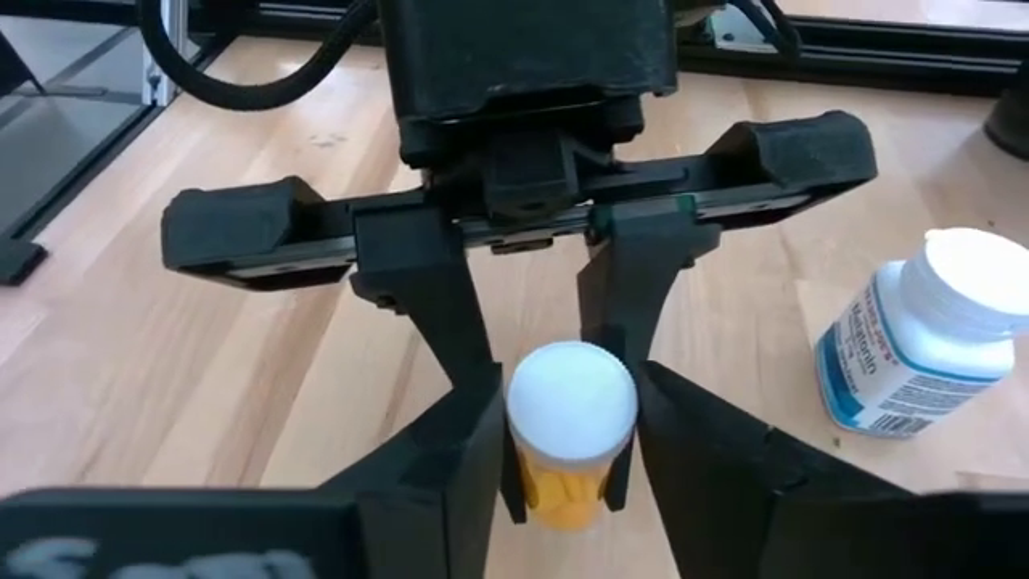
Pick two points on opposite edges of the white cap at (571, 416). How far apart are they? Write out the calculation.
Physical size ≈ 2.5 cm
Endpoints: (571, 341), (571, 465)
Size in pixels = 465 - 341 = 124 px
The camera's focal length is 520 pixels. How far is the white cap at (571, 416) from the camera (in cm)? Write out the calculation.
Distance from the camera = focal length × physical size / size in pixels = 520 × 2.5 / 124 = 10.5 cm
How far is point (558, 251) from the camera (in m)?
0.287
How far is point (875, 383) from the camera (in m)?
0.201
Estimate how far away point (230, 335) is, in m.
0.250
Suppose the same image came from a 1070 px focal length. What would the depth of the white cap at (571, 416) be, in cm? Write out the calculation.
Distance from the camera = focal length × physical size / size in pixels = 1070 × 2.5 / 124 = 21.6 cm
